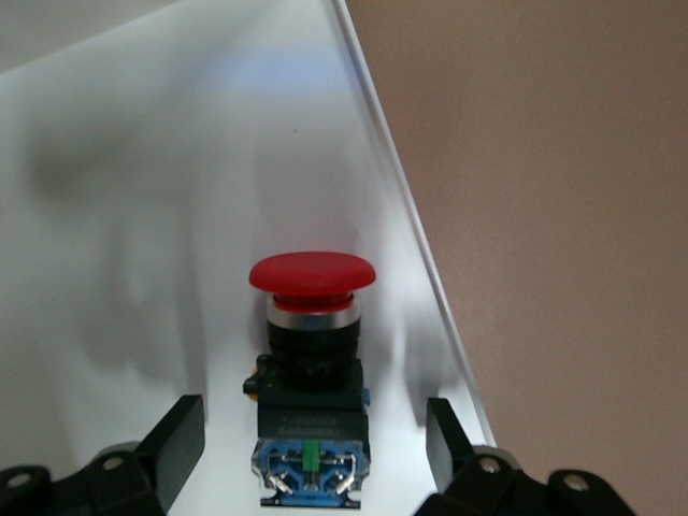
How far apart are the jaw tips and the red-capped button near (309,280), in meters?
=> ~0.063 m
